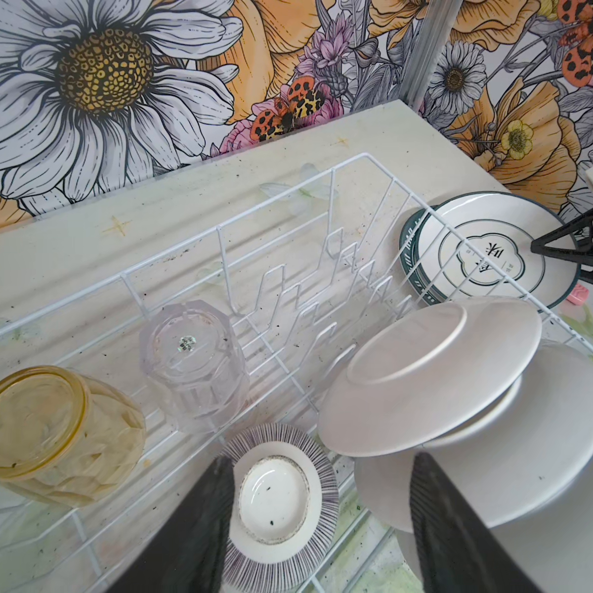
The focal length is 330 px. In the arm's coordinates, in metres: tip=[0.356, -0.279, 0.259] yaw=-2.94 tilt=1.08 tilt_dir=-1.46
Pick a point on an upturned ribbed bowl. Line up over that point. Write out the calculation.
Upturned ribbed bowl: pixel (277, 503)
Spot straight below the gripper: (283, 513)
Error right in the image ≈ -0.005 m
Error up in the image ≈ 0.005 m
Image right, in the arm's axes = (cos(yaw), sin(yaw)) = (cos(-2.94), sin(-2.94)) = (-0.980, -0.200)
Image up, in the arm's axes = (-sin(yaw), cos(yaw)) = (0.200, -0.980)
Move = error right × image right + error up × image up = -0.005 × (-0.980, -0.200) + 0.005 × (0.200, -0.980) = (0.006, -0.004) m
Target = tip + move = (0.356, -0.279) + (0.006, -0.004) = (0.362, -0.283) m
Length of the move = √(0.006² + (-0.004)²) = 0.007 m
Lined up before moving (within 0.02 m)? 0.007 < 0.02, so yes
